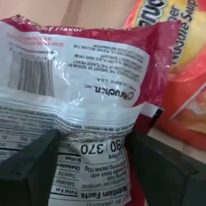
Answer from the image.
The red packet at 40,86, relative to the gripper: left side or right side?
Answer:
left
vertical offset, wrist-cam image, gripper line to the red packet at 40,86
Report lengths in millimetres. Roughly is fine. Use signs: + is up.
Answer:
31
